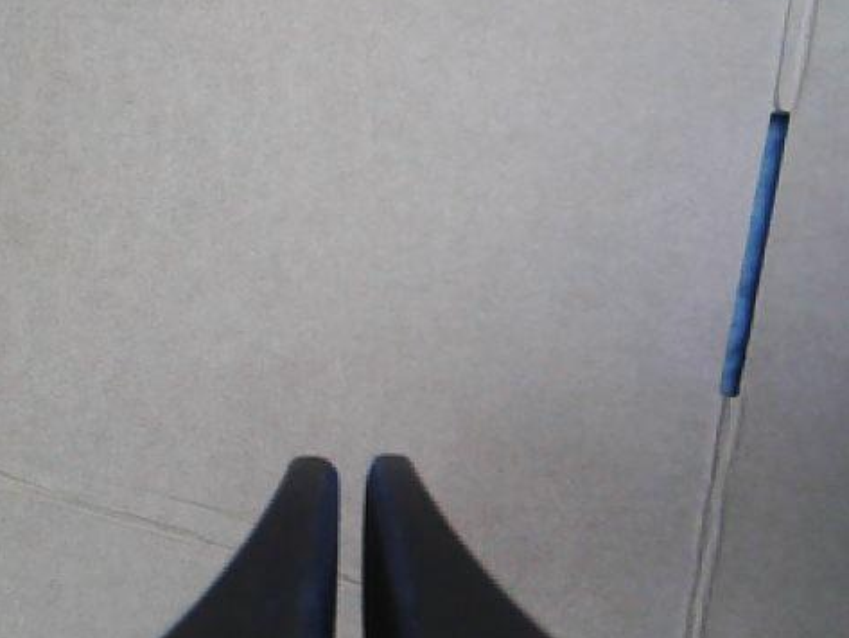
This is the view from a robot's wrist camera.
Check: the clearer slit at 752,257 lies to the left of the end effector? No
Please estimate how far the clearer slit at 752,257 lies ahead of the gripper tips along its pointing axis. 79 millimetres
